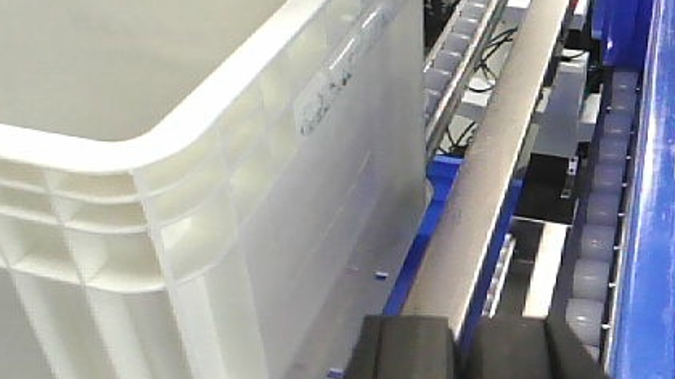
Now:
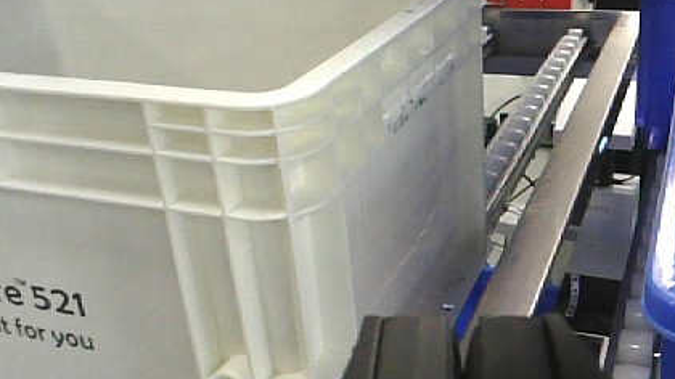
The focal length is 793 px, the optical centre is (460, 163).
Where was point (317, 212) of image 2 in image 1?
[208, 270]
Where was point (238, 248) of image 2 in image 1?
[106, 315]
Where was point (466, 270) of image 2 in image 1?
[403, 226]
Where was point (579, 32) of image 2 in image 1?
out of view
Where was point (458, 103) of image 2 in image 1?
[393, 58]
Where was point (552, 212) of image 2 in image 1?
[499, 155]
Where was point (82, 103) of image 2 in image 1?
out of view
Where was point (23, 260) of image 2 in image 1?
out of view
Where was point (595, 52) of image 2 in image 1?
out of view
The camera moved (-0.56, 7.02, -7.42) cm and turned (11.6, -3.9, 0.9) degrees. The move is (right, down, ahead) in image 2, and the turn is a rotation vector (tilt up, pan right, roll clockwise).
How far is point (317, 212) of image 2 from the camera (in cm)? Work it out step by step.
Same point in image 1: (208, 270)
Lens distortion: small
With the camera's turn undone = (208, 270) rotated by (-11.6, 3.9, -0.9) degrees = (259, 440)
Disparity in y = 440 − 212 = 228 px
Pixels from centre = 440 − 163 = 277 px
Depth = (focal length × move down − pixels from centre × move ahead) ÷ disparity = (793 × 7.02 − 277 × (-7.42)) ÷ 228 = (5566.86 − (-2055.34)) ÷ 228 = 7622.2 ÷ 228 = 33.4 cm
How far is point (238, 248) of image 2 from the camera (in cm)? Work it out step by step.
Same point in image 1: (106, 315)
Lens distortion: small
With the camera's turn undone = (106, 315) rotated by (-11.6, 3.9, -0.9) degrees = (153, 489)
Disparity in y = 489 − 248 = 241 px
Pixels from centre = 489 − 163 = 326 px
Depth = (focal length × move down − pixels from centre × move ahead) ÷ disparity = (793 × 7.02 − 326 × (-7.42)) ÷ 241 = (5566.86 − (-2418.92)) ÷ 241 = 7985.78 ÷ 241 = 33.1 cm
